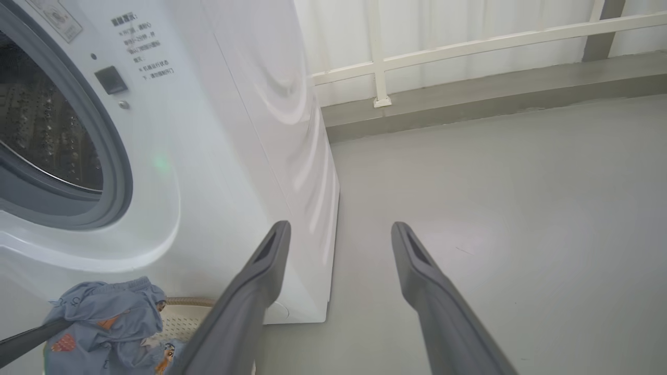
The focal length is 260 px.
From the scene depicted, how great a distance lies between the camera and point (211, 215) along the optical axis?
11.98 inches

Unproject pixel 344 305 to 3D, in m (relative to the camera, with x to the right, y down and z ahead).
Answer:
(0.025, 0.196, 0.515)

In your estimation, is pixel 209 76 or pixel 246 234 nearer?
pixel 209 76

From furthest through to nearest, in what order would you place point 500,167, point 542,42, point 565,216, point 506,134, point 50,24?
point 542,42, point 506,134, point 500,167, point 565,216, point 50,24

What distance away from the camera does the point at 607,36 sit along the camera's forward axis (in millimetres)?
917

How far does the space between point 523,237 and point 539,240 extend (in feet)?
0.092

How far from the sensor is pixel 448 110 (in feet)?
3.130

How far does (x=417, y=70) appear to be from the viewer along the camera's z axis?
3.657 ft

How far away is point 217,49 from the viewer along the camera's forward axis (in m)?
0.228

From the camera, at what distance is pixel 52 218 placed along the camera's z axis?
1.198 feet

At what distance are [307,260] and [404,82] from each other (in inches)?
41.41

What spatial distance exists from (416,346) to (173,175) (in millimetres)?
440

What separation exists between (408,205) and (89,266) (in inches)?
26.70

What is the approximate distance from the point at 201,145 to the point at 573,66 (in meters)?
1.413

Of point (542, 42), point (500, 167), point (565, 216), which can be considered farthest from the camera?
point (542, 42)

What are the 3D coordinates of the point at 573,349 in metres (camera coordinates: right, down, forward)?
(0.367, 0.215, 0.370)

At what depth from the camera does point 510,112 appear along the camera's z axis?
928mm

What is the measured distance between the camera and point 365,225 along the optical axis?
672 mm

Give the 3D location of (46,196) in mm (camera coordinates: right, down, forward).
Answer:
(-451, -19, 387)

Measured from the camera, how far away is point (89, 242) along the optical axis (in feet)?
1.287

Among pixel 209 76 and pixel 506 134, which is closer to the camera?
pixel 209 76

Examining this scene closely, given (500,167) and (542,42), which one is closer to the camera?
(500,167)

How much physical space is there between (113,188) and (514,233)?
2.339 feet
